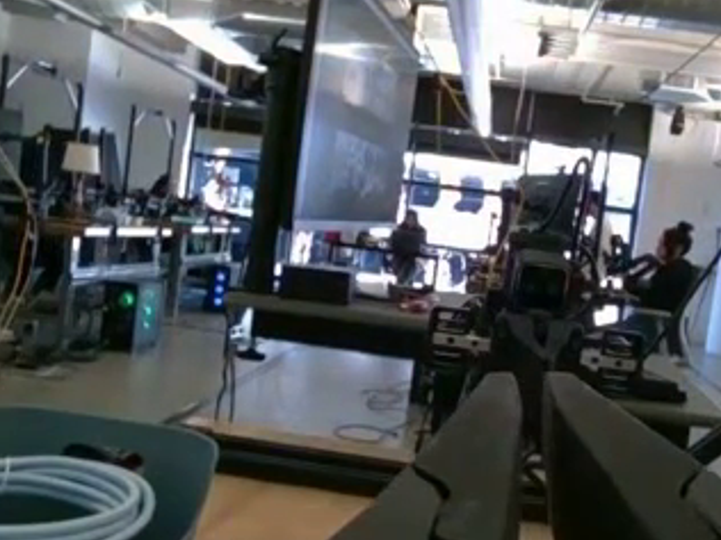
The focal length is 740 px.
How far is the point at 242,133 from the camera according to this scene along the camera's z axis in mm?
5674

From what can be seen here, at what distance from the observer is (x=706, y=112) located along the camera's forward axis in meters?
5.137

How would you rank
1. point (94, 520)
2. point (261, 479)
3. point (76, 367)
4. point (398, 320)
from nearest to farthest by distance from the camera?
point (94, 520) < point (261, 479) < point (398, 320) < point (76, 367)

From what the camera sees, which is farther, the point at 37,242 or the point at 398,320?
the point at 37,242

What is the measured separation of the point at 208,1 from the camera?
17.377 ft

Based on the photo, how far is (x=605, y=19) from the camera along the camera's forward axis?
4.524 meters

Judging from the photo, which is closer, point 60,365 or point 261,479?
point 261,479

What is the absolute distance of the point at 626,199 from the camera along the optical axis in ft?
17.047

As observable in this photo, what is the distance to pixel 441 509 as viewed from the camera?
0.215 ft

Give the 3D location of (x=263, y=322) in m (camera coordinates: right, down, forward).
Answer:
(-0.146, 0.081, 1.176)

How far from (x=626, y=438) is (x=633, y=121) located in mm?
5594

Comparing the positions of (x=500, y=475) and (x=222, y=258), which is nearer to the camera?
(x=500, y=475)

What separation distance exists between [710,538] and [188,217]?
5710 millimetres

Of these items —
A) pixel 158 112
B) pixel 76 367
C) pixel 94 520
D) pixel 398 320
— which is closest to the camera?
pixel 94 520

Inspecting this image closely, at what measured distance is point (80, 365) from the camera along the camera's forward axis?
467.7cm

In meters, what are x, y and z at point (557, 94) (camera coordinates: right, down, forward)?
(1.434, -1.275, 5.220)

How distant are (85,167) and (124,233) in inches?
21.90

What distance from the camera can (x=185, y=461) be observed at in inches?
21.01

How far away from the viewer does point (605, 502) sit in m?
0.072

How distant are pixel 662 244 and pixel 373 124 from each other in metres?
4.089

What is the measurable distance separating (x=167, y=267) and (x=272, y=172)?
474.1 centimetres

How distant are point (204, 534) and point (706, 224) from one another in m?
5.217

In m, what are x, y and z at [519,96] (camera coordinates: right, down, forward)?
(1.150, -1.252, 5.235)
